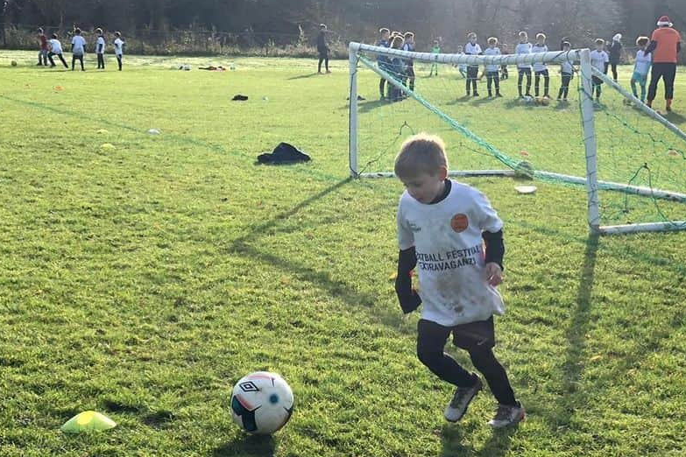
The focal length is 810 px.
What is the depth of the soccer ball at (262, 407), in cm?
387.1
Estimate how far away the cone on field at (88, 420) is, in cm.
395.3
